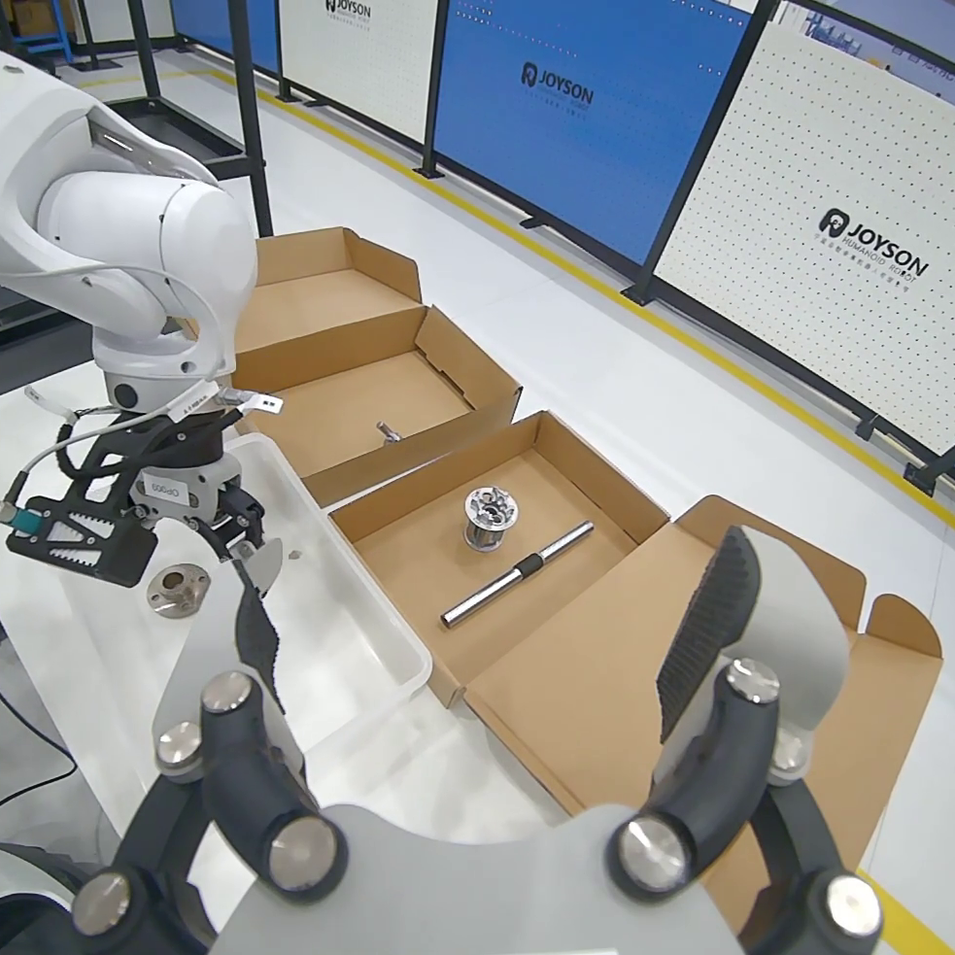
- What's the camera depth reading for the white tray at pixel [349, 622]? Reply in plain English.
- The photo places the white tray at pixel [349, 622] at a depth of 0.445 m.
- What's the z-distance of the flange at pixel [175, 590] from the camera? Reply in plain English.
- Judging by eye, the flange at pixel [175, 590] is 0.421 m from the camera.
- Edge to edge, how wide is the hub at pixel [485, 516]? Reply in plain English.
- The hub at pixel [485, 516] has a width of 0.054 m.
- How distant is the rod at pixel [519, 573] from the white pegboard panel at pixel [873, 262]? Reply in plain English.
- The estimated distance from the rod at pixel [519, 573] to the white pegboard panel at pixel [873, 262] is 1.812 m.
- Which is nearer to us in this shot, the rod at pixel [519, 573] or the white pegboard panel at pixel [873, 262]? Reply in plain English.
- In this photo, of the rod at pixel [519, 573] and the white pegboard panel at pixel [873, 262], the one closer to the camera is the rod.
